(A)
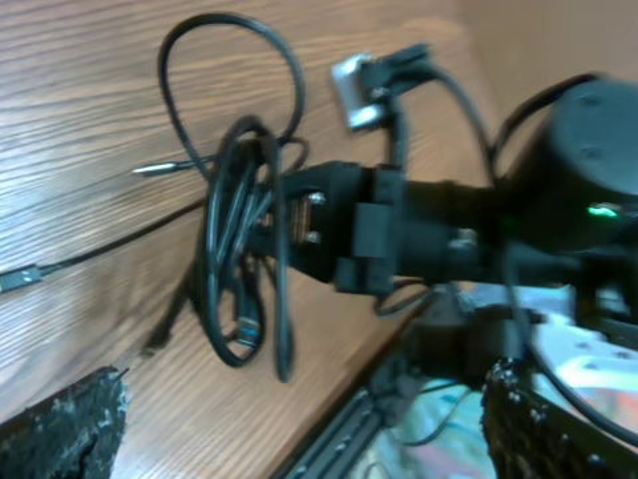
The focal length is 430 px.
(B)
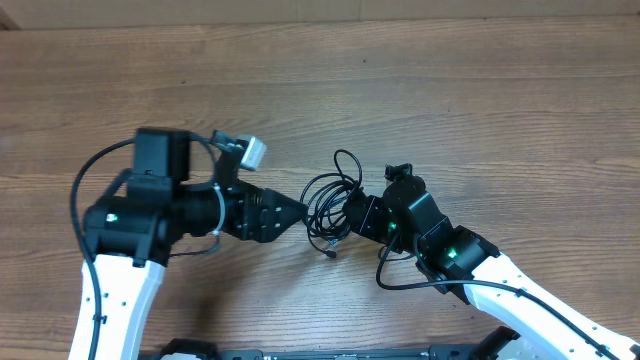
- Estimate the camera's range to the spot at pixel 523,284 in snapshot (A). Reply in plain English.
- I'd say 9.4in.
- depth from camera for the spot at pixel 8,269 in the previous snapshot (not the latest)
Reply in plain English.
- Somewhere near 11.0in.
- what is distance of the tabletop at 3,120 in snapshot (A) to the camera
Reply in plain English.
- Estimated at 11.4in.
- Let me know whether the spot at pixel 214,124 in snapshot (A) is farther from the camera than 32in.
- no
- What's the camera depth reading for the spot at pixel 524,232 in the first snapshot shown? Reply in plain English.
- I'd estimate 8.3in.
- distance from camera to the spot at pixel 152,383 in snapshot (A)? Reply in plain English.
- The spot at pixel 152,383 in snapshot (A) sits about 13.1in away.
